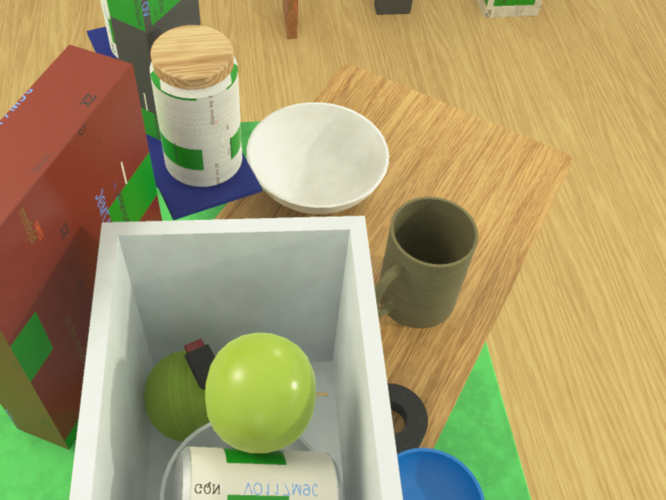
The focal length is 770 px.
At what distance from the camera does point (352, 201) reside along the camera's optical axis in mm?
822

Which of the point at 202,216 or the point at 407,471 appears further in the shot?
the point at 202,216

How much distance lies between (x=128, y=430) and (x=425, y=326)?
330mm

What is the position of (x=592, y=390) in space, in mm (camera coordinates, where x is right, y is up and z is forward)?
(586, -317, 1732)

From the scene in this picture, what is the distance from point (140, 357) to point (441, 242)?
32.9 cm

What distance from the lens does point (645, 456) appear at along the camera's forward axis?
64.88 inches

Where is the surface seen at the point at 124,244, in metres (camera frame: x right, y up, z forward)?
(-0.158, 0.004, 0.581)

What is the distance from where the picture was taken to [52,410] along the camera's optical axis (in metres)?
0.64

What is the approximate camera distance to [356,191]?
0.89 metres

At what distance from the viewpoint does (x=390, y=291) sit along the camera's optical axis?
0.77m

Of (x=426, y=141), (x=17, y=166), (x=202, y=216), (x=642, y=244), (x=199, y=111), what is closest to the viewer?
(x=17, y=166)

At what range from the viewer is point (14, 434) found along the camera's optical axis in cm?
70.4

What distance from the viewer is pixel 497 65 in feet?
7.77

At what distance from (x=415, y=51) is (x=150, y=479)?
76.07 inches

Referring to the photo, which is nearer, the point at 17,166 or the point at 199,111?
the point at 17,166

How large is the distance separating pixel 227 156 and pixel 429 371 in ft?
0.95

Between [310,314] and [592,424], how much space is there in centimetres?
120.2

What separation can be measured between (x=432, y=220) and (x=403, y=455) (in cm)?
23.7

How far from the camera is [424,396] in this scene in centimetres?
75.2

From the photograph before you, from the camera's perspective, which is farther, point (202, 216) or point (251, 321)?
point (202, 216)

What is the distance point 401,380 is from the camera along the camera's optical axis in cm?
76.0

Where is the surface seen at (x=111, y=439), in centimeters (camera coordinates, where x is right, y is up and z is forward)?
(-15.2, -12.9, 52.3)

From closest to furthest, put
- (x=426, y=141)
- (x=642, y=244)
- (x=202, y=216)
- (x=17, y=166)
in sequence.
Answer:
(x=17, y=166)
(x=202, y=216)
(x=426, y=141)
(x=642, y=244)
